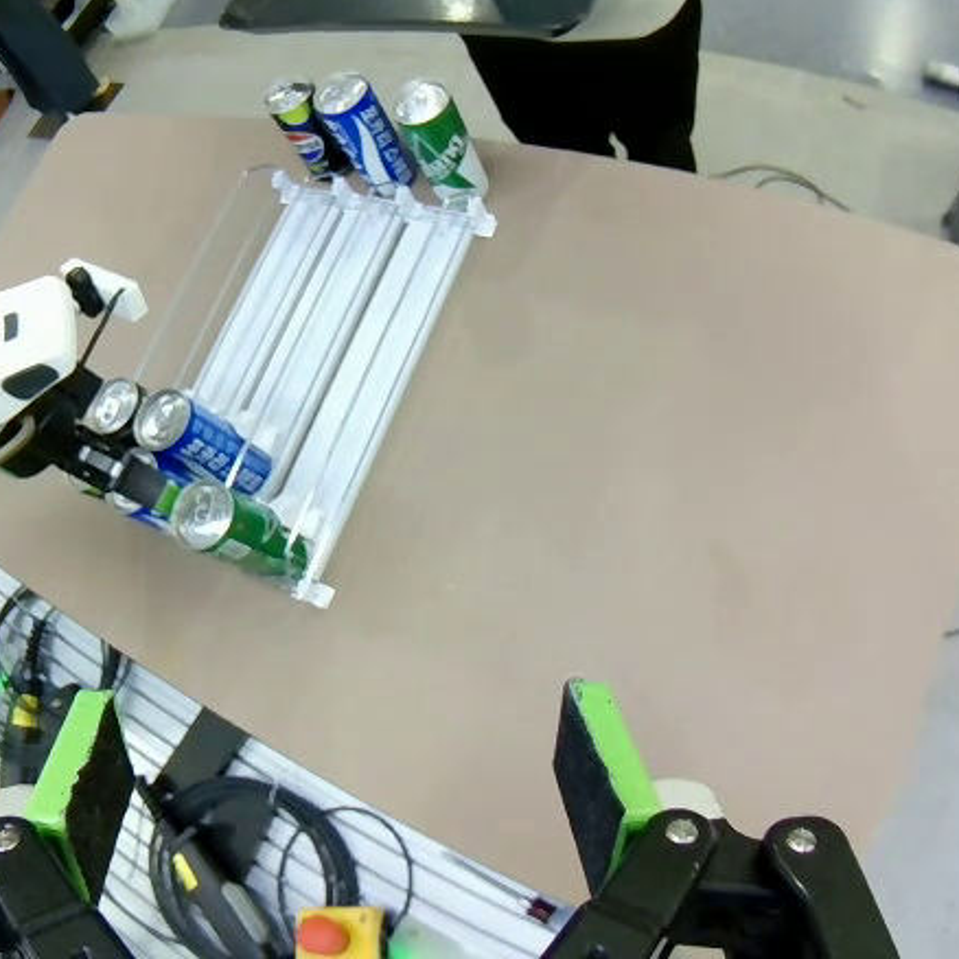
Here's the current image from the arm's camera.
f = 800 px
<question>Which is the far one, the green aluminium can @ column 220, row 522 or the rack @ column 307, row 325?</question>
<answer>the rack</answer>
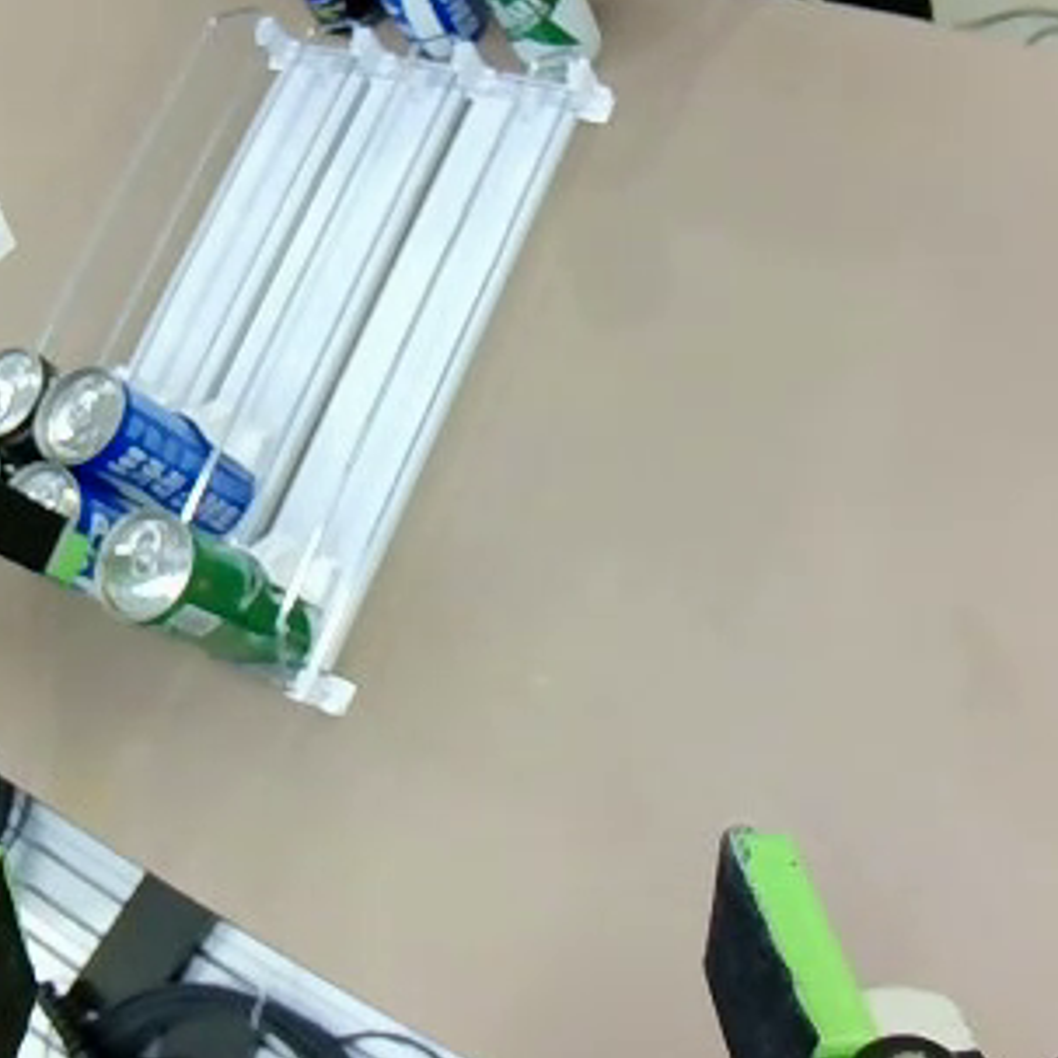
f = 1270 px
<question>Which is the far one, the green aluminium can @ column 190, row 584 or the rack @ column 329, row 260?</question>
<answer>the rack</answer>
